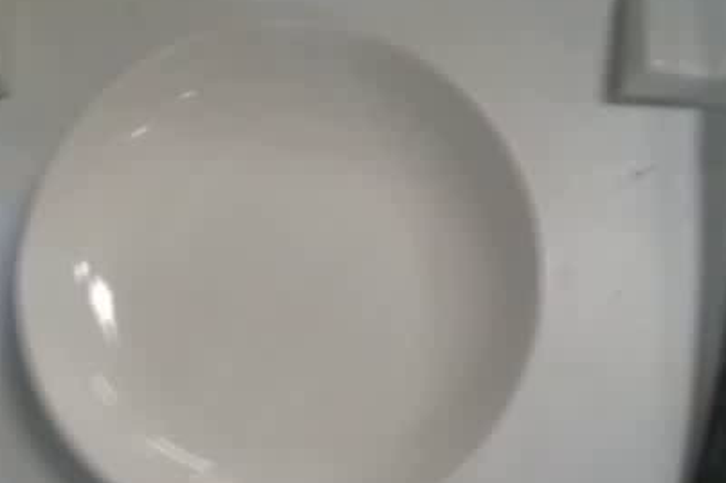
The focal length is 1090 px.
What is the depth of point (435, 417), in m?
0.38
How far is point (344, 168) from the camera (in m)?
0.39
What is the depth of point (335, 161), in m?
0.39
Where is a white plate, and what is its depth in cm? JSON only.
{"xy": [280, 260], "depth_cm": 39.1}
